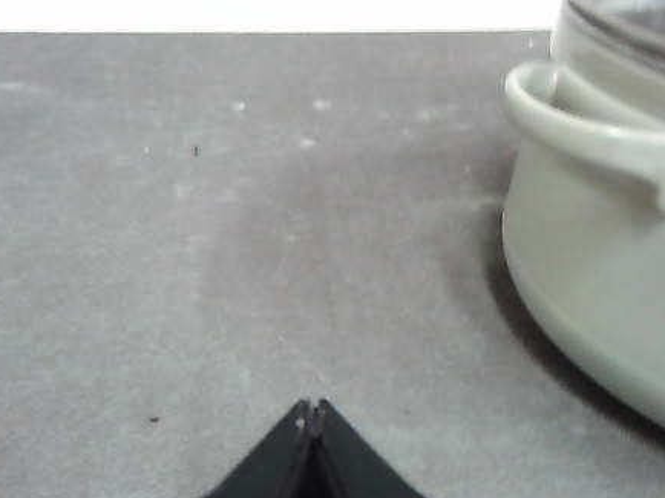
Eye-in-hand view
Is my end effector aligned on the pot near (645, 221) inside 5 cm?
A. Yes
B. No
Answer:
B. No
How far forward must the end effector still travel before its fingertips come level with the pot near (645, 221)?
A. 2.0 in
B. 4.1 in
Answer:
B. 4.1 in
